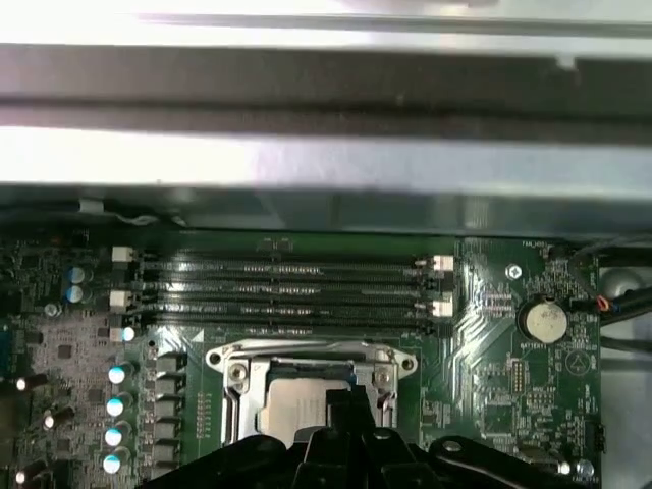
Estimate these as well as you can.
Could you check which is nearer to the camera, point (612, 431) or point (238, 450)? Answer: Going with point (238, 450).
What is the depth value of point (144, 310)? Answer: 19.4 cm, roughly.
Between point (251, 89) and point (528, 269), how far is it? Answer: Close to 18.9 cm.
